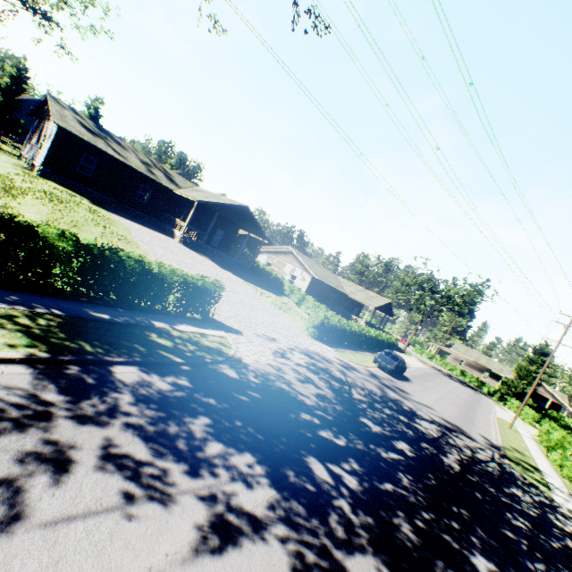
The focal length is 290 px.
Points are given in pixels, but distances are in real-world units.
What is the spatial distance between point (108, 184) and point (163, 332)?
2243 cm

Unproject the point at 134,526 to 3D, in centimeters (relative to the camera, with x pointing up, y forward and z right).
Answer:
(-315, 374, -198)

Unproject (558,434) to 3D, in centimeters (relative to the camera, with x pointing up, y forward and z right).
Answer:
(-1166, 2241, 2132)

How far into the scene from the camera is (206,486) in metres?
4.84

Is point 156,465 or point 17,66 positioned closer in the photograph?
point 156,465

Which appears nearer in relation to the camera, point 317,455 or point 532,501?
point 317,455

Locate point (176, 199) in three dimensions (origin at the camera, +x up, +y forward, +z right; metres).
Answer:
(9.16, 30.38, -11.63)

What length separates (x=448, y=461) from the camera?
1130 cm

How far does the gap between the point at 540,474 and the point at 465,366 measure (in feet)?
185

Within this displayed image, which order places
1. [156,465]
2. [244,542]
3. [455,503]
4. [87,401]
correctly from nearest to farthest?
1. [244,542]
2. [156,465]
3. [87,401]
4. [455,503]

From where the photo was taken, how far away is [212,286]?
1266 cm

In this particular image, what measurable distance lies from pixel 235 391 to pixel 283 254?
32.9 m

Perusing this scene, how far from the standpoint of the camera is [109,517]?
3697 mm

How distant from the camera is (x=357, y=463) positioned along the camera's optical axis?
7.87 meters

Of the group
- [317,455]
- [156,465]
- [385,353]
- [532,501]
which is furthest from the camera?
[385,353]

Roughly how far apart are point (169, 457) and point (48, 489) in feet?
5.73

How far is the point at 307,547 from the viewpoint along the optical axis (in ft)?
15.4

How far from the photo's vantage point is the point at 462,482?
1008 centimetres

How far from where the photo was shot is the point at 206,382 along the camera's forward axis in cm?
810

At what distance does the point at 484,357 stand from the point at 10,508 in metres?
82.0

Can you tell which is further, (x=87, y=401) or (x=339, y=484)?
(x=339, y=484)

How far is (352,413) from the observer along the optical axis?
1121cm

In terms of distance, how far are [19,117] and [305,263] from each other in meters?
69.1
